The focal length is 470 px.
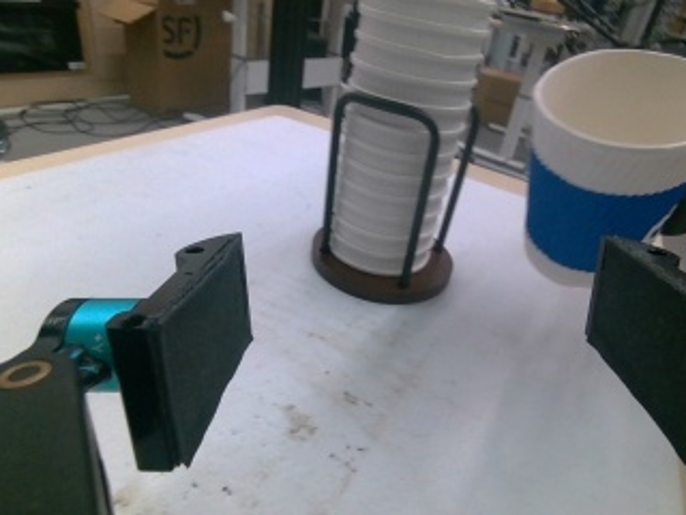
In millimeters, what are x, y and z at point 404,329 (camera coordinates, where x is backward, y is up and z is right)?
(-295, -46, 39)

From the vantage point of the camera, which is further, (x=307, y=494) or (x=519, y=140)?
(x=519, y=140)

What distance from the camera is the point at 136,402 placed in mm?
72

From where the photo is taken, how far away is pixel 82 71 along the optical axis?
2.45 meters

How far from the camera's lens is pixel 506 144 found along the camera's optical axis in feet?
8.79

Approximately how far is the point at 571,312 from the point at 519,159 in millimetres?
2682

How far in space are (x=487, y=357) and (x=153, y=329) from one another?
24.8 cm

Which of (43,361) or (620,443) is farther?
(620,443)

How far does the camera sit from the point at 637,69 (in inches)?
7.55

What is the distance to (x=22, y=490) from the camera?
4.7 cm

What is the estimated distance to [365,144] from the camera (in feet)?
0.94

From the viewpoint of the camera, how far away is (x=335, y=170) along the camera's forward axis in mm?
310

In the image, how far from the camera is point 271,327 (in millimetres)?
281

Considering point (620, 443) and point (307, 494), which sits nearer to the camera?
point (307, 494)

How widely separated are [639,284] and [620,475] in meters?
0.19

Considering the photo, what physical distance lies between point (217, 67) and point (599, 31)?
1880 millimetres

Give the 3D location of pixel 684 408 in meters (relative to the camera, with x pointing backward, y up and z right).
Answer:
(-0.071, -0.025, 0.055)
